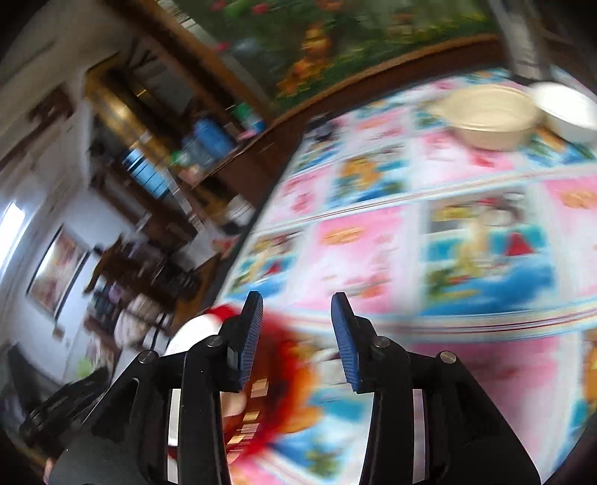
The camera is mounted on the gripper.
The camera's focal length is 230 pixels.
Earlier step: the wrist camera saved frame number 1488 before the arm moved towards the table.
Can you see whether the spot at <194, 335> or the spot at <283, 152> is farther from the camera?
The spot at <283, 152>
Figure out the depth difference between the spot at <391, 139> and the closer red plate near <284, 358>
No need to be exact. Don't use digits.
One hundred twenty millimetres
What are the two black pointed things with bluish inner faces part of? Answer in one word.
Gripper
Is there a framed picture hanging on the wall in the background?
Yes, there is.
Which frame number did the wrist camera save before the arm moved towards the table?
Frame 1488
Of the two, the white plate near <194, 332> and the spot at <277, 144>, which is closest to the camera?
The white plate near <194, 332>
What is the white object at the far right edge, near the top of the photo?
It is a white bowl.
